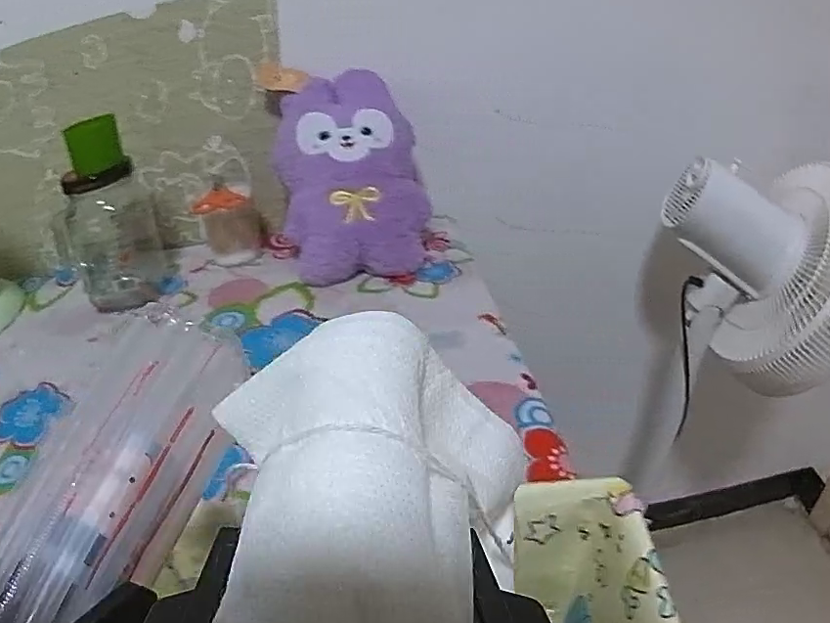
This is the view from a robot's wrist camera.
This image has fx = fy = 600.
For horizontal centring in the image, the white fan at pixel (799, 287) has to move to the left.
The fuzzy purple plush lies, in relation to the white fan, on the left side of it in the image.
